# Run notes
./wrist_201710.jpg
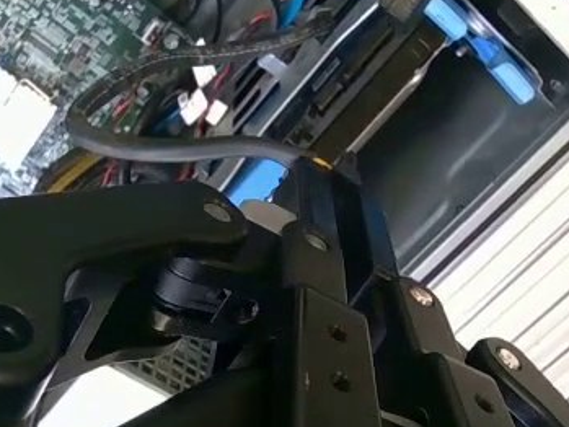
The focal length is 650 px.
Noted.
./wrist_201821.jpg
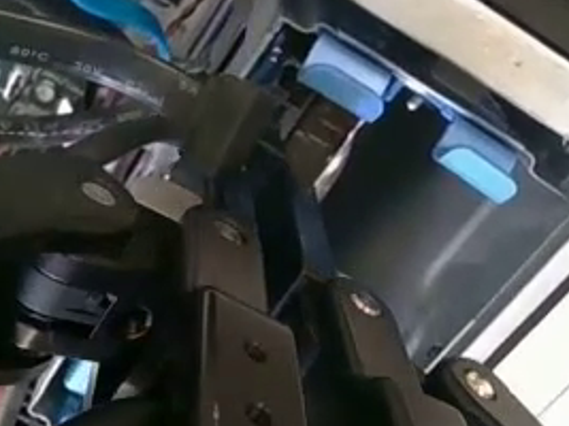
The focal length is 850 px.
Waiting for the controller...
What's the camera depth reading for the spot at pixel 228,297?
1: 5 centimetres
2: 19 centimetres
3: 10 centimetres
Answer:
3
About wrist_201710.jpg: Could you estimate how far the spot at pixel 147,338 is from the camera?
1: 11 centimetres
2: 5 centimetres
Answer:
1
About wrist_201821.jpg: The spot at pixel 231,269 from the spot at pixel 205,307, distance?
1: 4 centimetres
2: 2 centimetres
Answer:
2
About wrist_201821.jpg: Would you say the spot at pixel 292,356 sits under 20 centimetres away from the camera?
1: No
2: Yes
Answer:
2
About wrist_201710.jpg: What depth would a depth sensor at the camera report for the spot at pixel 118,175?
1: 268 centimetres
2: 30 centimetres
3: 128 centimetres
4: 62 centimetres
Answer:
2
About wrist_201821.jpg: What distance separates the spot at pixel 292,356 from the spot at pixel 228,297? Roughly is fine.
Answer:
1 centimetre.
